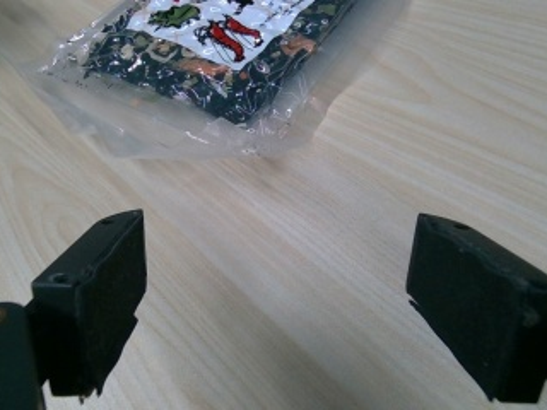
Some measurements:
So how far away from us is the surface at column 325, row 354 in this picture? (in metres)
0.132 m from the camera.
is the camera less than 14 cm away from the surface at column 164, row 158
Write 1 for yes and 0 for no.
0
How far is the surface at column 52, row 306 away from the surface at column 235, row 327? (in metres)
Just about 0.087 m.
